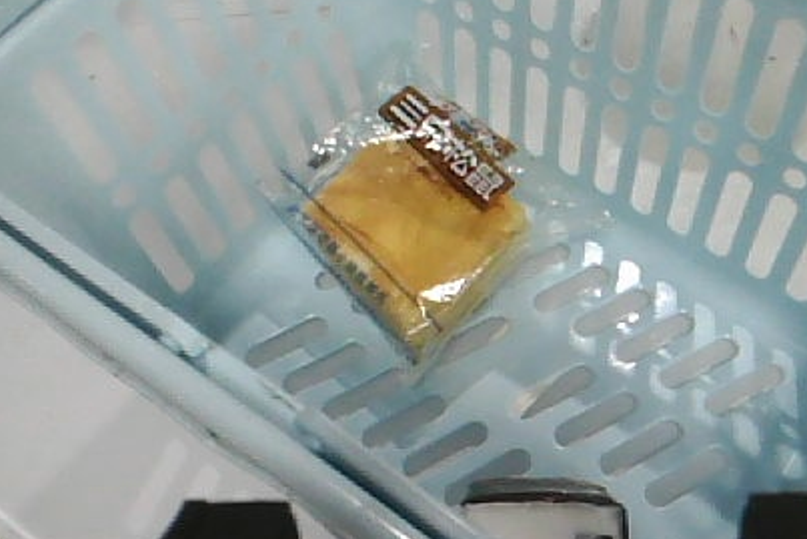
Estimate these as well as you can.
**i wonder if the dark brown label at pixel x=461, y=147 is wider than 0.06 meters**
No

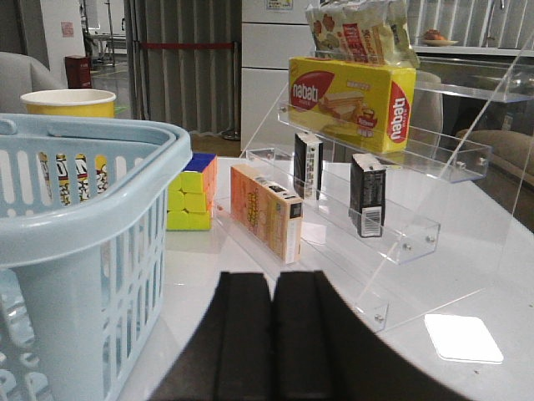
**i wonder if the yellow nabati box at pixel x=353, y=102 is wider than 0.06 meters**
Yes

